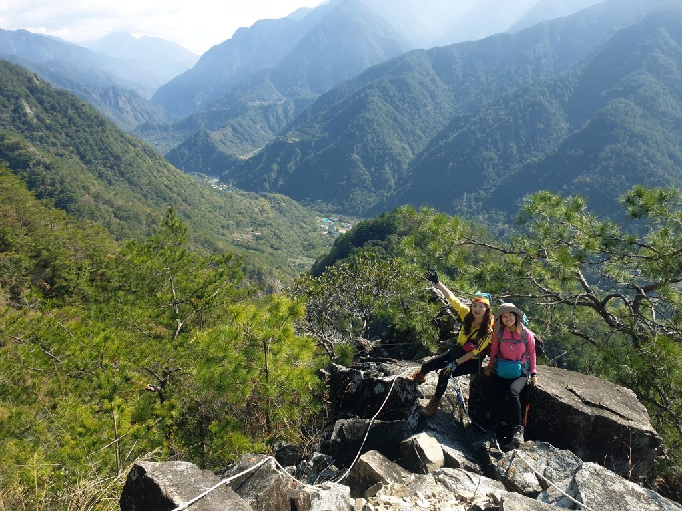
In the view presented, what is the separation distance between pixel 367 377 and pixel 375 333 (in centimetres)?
3080

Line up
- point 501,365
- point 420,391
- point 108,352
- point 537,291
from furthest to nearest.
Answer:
point 537,291
point 108,352
point 420,391
point 501,365

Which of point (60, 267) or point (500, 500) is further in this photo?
point (60, 267)

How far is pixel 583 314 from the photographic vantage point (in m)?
6.77

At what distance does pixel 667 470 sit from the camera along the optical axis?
4.05 meters

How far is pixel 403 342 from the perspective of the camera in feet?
23.3

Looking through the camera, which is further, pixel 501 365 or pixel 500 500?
pixel 501 365

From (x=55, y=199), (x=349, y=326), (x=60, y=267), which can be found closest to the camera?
(x=349, y=326)

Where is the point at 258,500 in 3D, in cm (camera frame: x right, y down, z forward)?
(-63, 186, 282)

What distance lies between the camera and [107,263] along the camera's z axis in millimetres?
18688

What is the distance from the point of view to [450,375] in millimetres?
4258

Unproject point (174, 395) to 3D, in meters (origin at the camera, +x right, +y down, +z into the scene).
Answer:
(-2.64, 2.22, 5.89)

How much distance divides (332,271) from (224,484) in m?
7.78

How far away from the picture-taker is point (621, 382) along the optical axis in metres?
5.04

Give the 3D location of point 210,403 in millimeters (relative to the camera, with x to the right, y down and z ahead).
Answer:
(-1848, 2103, 5266)

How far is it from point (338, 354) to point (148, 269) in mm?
4695

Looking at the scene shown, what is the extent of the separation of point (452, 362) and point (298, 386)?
1.81m

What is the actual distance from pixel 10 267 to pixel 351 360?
70.0 ft

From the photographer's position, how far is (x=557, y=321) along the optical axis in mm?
6535

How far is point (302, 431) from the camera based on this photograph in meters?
5.03

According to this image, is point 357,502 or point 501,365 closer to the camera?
point 357,502

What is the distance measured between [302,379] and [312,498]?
147 centimetres

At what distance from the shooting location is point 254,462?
3355 mm
